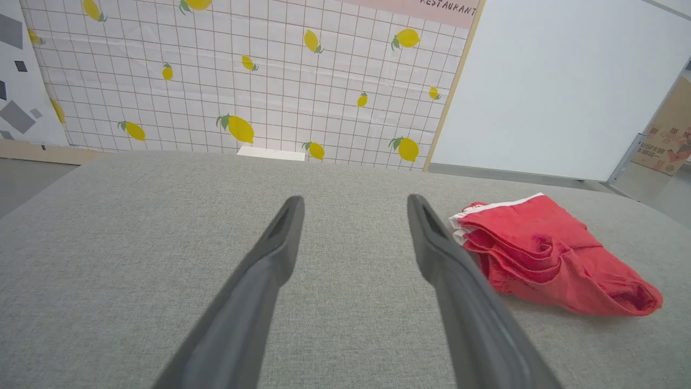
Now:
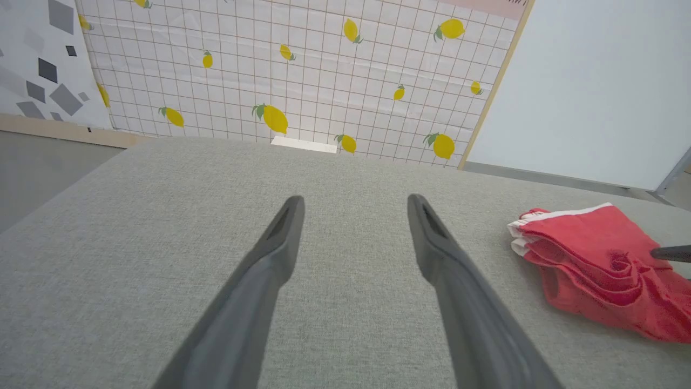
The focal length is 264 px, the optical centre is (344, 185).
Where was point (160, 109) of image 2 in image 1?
[119, 123]
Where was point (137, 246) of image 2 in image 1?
[86, 261]
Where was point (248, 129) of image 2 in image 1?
[213, 141]
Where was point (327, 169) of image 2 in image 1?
[285, 176]
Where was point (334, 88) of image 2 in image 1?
[299, 97]
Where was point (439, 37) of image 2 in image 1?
[396, 46]
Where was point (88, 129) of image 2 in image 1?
[42, 147]
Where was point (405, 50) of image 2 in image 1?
[365, 59]
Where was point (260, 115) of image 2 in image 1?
[225, 126]
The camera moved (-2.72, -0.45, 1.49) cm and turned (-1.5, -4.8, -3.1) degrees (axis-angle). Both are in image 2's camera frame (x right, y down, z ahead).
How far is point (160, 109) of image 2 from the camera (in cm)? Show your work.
Same point in image 1: (119, 123)
Lens distortion: small
Corrected for the turn = (119, 123) rotated by (1.5, 4.8, 3.1) degrees = (157, 109)
Disparity in x = 157 − 160 = -3 px, too small to triangulate
Estimated depth ≈ 86.8 cm
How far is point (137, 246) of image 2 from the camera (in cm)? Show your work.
Same point in image 1: (86, 261)
Lens distortion: too large to triangulate
Estimated depth ≈ 21.9 cm
